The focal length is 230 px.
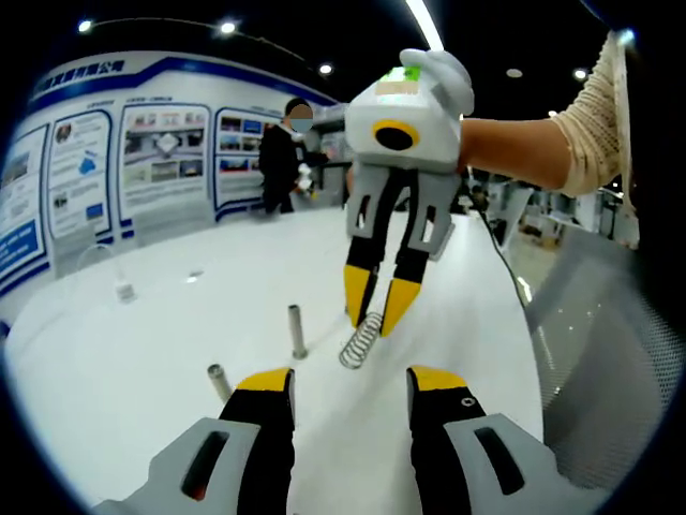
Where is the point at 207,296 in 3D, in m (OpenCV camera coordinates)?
(-0.233, 0.056, 0.327)

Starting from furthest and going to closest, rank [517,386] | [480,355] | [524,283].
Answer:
1. [524,283]
2. [480,355]
3. [517,386]

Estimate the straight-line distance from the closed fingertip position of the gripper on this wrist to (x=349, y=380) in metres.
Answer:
0.088

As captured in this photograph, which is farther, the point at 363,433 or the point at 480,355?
the point at 480,355

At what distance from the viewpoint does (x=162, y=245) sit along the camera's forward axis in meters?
0.687

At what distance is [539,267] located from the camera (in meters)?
2.465

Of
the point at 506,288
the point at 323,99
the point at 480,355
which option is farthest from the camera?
the point at 323,99

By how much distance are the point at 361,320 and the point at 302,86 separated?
3441 millimetres

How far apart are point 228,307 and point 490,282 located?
1.554ft

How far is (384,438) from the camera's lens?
0.425ft

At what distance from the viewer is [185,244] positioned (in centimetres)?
67.9

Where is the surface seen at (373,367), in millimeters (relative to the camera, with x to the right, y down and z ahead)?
(26, 102, 206)

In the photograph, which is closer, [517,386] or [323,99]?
[517,386]

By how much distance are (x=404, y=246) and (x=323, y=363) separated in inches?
5.49

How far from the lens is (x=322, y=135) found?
9.683 ft

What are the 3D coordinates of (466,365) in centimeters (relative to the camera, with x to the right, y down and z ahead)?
(12.5, 10.6, 19.6)

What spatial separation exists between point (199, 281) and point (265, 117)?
2574mm

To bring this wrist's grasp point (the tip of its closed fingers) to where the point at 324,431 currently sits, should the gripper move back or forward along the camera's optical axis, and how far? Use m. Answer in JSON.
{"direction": "forward", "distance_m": 0.020}

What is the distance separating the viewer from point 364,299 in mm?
167

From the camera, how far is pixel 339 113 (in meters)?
2.386

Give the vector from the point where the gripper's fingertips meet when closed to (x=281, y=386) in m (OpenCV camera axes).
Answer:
(-0.032, -0.005, -0.030)

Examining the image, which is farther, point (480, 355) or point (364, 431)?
point (480, 355)

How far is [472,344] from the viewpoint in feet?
0.738

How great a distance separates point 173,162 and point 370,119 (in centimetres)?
221.3

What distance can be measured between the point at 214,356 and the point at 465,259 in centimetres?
57.3

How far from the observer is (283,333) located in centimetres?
25.5

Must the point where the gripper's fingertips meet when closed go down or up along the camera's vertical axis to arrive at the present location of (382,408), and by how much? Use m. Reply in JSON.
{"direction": "down", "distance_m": 0.060}
